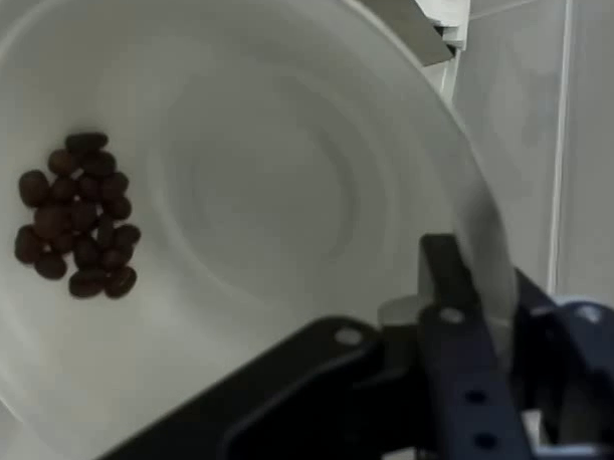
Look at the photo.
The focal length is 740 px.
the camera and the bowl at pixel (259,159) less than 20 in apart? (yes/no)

Yes.

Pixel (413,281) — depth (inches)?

7.5 in.

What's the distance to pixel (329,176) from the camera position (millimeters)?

193 mm.

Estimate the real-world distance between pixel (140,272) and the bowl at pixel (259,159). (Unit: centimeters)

5.6 cm.

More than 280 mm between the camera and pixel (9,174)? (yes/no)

No.

